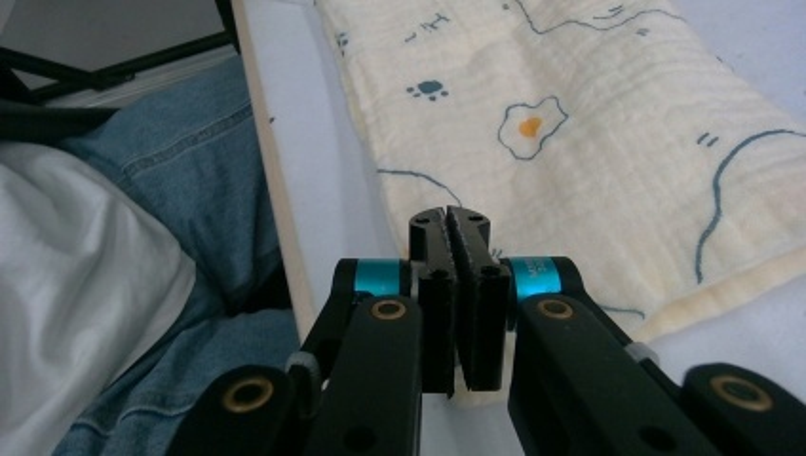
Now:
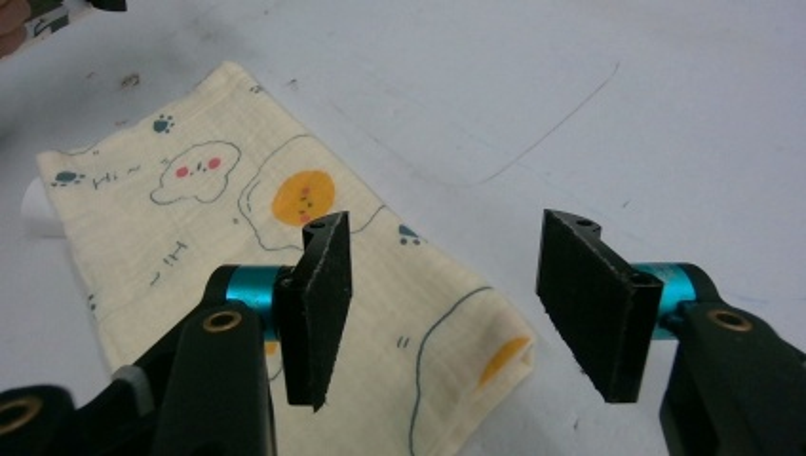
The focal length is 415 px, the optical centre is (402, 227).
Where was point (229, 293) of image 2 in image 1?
on the gripper
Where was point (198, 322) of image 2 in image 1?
on the gripper
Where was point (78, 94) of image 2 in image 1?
out of view
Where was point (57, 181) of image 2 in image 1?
out of view
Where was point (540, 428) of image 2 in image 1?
out of view
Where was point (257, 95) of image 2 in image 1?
out of view
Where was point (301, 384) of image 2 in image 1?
on the gripper
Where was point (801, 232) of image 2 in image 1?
out of view
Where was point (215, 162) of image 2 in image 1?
out of view
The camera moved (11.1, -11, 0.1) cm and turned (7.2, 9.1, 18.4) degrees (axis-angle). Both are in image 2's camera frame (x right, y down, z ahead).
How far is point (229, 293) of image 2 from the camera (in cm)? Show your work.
Same point in image 1: it moves with the camera, so can't triangulate
Depth by eye: about 7.5 cm
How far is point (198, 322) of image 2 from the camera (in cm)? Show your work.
Same point in image 1: it moves with the camera, so can't triangulate
Depth by eye: about 6.6 cm
